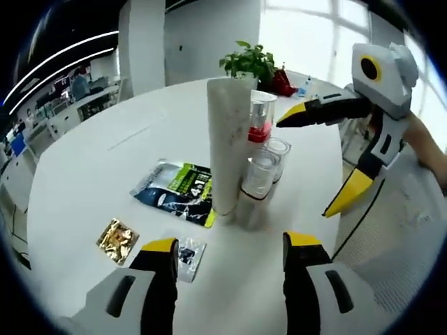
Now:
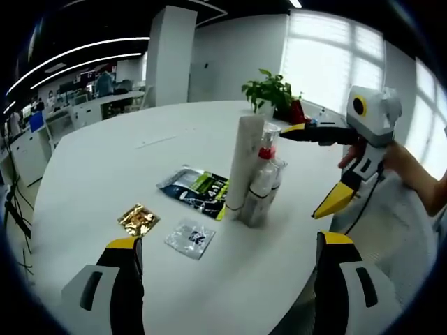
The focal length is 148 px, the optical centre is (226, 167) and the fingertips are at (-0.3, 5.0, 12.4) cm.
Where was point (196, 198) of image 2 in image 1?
[177, 201]
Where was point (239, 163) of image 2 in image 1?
[222, 155]
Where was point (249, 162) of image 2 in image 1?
[236, 151]
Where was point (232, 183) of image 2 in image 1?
[217, 181]
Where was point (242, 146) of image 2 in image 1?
[218, 131]
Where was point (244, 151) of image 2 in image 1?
[227, 137]
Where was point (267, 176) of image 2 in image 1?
[265, 171]
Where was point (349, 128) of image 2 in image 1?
[360, 98]
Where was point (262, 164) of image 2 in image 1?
[256, 153]
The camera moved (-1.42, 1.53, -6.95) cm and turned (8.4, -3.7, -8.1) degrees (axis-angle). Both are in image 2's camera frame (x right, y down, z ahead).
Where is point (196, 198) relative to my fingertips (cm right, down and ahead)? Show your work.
Match in image 1: (177, 201)
Lens distortion: small
Corrected for the turn = (177, 201) rotated by (-8.4, 3.7, 8.1) degrees = (180, 217)
Shift in y = 217 - 198 = 19 px
Pixels from centre = 217 - 167 = 50 px
Depth = (focal length × move down - pixels from centre × move ahead) / shift = (148 × 1.53 - 50 × (-6.95)) / 19 = (226.44 - (-347.5)) / 19 = 573.94 / 19 = 30.2 cm
Right of the camera ≈ -6.3 cm
Down from the camera ≈ 6.5 cm
Offset = (right, down, depth) - fingertips = (-6.3, 6.5, 30.2) - (-0.3, 5.0, 12.4) = (-6.0, 1.5, 17.8) cm
Between the fingers? no
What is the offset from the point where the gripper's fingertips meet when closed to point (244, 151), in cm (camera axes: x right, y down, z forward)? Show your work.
Match in image 1: (227, 137)
Lens distortion: small
Corrected for the turn = (227, 137) rotated by (-8.4, 3.7, 8.1) degrees = (239, 160)
Shift in y = 160 - 151 = 9 px, too small to triangulate
Estimated depth ≈ 18.3 cm
Right of the camera = (x - centre x) × depth / focal length = (244 - 226) × 18.3 / 148 = 2.2 cm
Down from the camera = (y - centre y) × depth / focal length = (151 - 167) × 18.3 / 148 = -2.0 cm
Offset = (right, down, depth) - fingertips = (2.2, -2.0, 18.3) - (-0.3, 5.0, 12.4) = (2.5, -7.0, 5.9) cm
Between the fingers? no
